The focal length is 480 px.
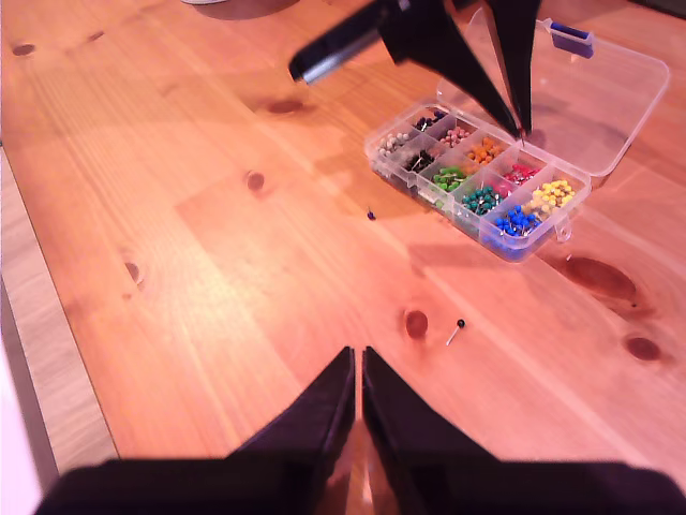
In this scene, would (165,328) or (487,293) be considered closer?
(487,293)

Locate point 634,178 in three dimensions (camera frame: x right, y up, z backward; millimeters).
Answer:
(163, 47, -280)

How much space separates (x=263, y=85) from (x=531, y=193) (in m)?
0.247

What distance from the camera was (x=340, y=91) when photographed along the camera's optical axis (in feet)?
1.254

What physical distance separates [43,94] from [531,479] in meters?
0.545

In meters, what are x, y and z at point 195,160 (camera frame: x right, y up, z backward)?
(-0.114, 0.074, -0.359)

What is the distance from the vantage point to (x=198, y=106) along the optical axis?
1.323 feet

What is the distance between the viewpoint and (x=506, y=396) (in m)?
0.216

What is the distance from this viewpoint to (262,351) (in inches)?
9.86

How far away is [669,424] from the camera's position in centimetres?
19.8

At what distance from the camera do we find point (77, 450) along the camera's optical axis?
0.767ft

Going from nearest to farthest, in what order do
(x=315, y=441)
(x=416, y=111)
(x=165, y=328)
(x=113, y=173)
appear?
1. (x=315, y=441)
2. (x=165, y=328)
3. (x=416, y=111)
4. (x=113, y=173)

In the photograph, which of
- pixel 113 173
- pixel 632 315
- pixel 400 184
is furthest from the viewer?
pixel 113 173

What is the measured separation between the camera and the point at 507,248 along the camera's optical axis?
0.832 ft

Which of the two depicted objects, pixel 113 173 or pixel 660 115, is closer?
pixel 660 115

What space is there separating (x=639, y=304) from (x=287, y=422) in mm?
206

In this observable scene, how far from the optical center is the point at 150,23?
20.57 inches

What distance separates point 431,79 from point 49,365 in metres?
0.317

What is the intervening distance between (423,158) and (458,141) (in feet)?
0.085

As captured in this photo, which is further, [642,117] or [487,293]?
[642,117]

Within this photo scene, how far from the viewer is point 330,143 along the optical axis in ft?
1.132

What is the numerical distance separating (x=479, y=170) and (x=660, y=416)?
15.3 cm

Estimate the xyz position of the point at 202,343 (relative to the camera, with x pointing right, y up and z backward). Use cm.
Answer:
(-7.9, -4.5, -26.0)
